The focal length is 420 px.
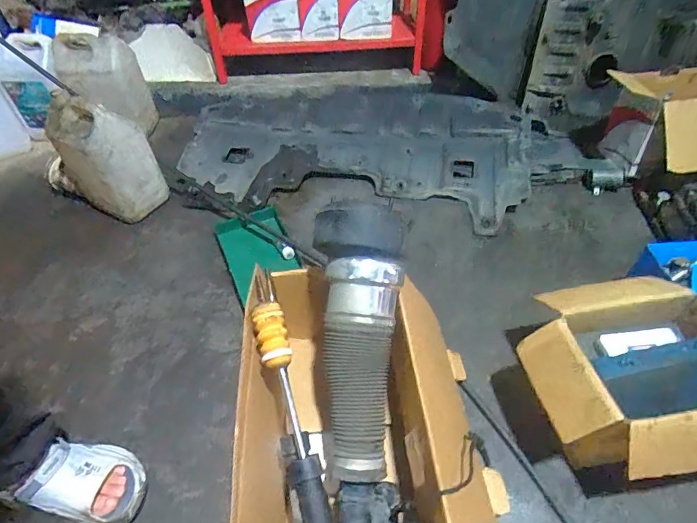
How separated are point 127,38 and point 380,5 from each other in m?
0.953

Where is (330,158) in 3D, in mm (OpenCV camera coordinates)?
(-60, -347, 1417)

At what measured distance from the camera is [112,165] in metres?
1.147

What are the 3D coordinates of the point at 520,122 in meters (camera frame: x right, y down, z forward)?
(0.609, -0.492, 1.490)

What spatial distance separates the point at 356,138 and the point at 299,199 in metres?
0.317

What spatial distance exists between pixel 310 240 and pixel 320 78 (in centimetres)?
76.1

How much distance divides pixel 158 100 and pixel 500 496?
69.38 inches

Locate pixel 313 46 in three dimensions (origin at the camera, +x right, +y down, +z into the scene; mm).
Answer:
(-131, -811, 1584)

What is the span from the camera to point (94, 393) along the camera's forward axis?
3.073 feet

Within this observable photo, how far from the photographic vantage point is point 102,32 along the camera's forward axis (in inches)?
57.21

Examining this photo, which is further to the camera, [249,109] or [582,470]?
[249,109]

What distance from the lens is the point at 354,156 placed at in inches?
55.98

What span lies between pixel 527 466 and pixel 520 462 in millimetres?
14

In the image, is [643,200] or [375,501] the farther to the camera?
[643,200]

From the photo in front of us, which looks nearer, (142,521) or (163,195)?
(142,521)

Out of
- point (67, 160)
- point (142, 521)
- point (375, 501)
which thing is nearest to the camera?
point (375, 501)

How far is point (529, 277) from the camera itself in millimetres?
1103

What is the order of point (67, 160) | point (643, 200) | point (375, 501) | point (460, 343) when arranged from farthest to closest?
point (643, 200)
point (67, 160)
point (460, 343)
point (375, 501)

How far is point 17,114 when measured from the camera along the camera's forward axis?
4.951 feet

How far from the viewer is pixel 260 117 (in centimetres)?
158.1

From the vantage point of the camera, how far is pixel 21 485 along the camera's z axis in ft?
2.299

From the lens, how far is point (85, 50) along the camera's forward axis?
1437 millimetres

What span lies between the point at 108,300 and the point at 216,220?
0.380 m
